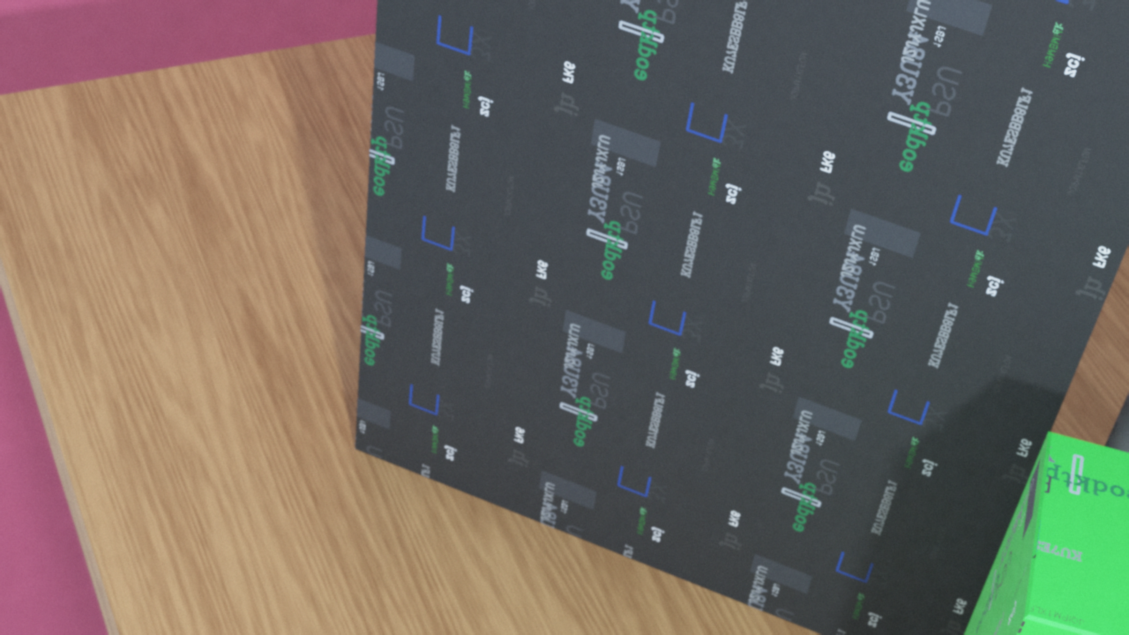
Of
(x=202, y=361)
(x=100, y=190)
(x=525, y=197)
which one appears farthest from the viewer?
(x=100, y=190)

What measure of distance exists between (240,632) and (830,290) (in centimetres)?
22.4

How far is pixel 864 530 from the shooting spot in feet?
2.067

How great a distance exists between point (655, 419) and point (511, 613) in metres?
0.085

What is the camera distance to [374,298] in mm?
651

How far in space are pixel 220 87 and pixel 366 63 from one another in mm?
64

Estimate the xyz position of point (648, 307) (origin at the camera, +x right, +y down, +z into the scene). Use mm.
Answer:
(25, -3, 605)

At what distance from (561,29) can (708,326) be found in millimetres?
105

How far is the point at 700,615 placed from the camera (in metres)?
0.672

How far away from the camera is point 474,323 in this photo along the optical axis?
0.640 metres

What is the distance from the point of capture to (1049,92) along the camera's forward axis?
1.647 feet

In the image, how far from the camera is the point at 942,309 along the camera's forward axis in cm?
56.0

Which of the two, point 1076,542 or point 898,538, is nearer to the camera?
point 1076,542

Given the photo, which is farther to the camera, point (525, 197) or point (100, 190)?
point (100, 190)

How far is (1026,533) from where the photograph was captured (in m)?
0.510

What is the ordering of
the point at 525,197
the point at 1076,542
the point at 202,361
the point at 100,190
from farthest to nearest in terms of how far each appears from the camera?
1. the point at 100,190
2. the point at 202,361
3. the point at 525,197
4. the point at 1076,542

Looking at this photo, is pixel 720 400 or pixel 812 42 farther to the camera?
pixel 720 400

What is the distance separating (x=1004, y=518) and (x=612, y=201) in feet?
0.498

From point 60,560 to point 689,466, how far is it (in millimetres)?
794

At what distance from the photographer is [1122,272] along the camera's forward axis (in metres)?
0.817

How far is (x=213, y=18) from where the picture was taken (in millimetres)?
1074

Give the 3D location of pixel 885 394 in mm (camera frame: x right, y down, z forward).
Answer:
(94, 23, 590)

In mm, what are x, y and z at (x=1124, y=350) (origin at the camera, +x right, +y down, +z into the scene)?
(218, 13, 785)
